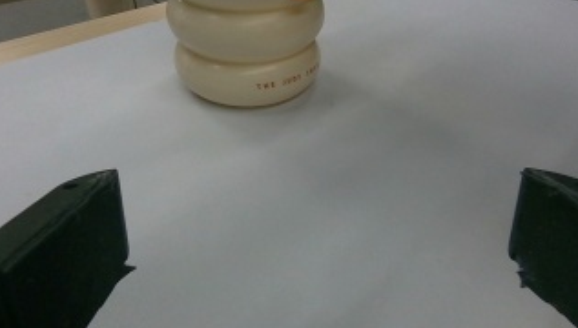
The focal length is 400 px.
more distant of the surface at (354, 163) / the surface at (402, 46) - The surface at (402, 46).
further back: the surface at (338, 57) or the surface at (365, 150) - The surface at (338, 57).
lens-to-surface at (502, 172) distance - 9.0 inches.
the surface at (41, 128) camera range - 9.7 inches.
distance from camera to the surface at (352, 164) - 9.0 inches.
